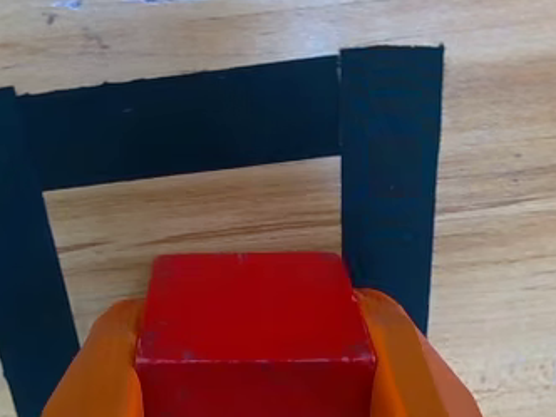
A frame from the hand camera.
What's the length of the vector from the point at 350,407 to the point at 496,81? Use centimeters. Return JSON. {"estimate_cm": 7.0}
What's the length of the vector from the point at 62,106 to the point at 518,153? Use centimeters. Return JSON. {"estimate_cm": 9.3}
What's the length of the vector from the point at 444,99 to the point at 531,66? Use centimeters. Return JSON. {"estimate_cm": 1.7}
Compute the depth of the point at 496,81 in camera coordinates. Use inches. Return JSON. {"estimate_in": 5.4}
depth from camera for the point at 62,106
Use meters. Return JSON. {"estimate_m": 0.129}
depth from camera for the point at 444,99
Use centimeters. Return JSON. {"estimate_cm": 13.7}
